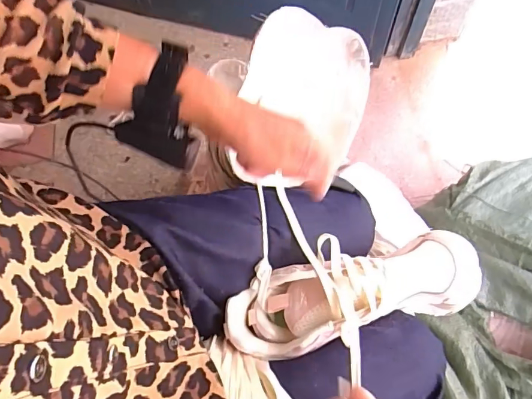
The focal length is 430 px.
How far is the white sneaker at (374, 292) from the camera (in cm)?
45.2
